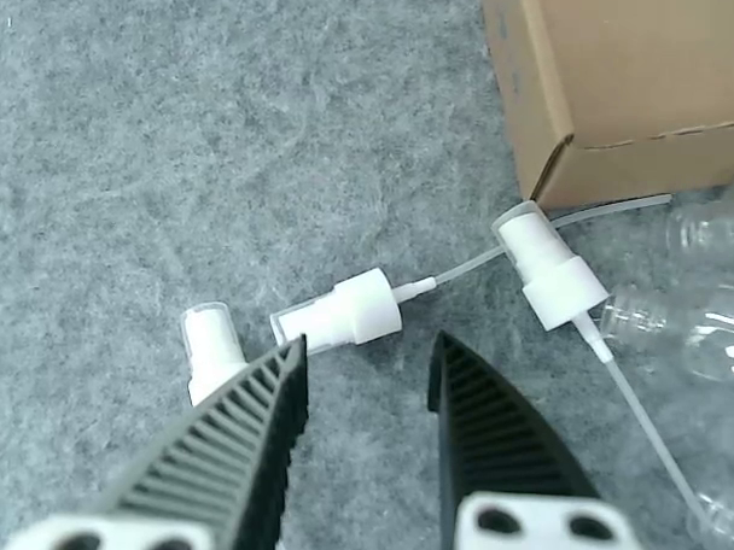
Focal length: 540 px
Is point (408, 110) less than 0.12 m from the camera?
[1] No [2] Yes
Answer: 1
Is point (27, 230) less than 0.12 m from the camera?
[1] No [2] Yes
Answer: 1
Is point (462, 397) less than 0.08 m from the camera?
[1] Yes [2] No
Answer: 2
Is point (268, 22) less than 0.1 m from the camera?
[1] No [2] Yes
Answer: 1
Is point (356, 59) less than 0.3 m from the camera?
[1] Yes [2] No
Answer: 1
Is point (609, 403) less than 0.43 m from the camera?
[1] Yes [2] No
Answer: 1
